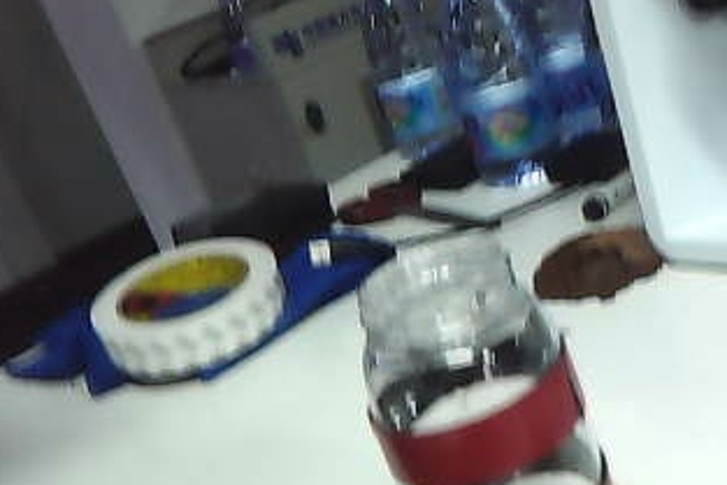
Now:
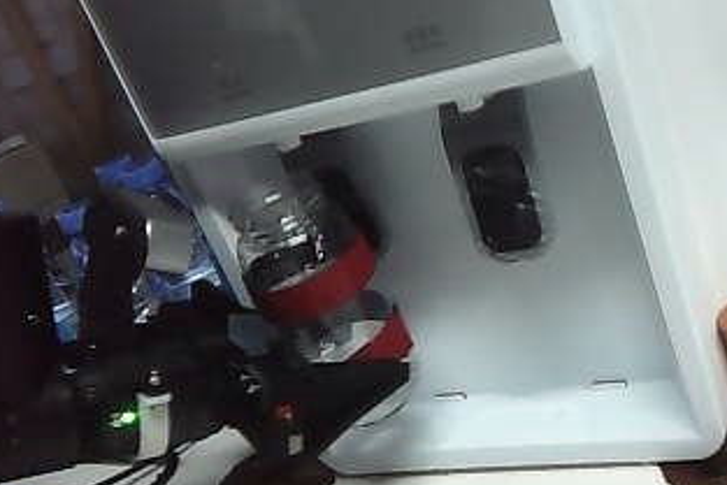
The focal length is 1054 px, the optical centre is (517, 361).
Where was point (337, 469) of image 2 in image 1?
[667, 254]
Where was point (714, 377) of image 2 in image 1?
out of view
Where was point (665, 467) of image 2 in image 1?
out of view
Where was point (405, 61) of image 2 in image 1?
out of view
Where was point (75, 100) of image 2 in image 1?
out of view
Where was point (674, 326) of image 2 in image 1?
out of view
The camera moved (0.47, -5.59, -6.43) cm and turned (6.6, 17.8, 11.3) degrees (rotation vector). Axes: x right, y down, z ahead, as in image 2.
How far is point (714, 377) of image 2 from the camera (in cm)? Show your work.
In image 1: out of view, so can't triangulate
Estimated depth: about 52.1 cm
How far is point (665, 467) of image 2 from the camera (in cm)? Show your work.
In image 1: out of view, so can't triangulate
Estimated depth: about 54.0 cm
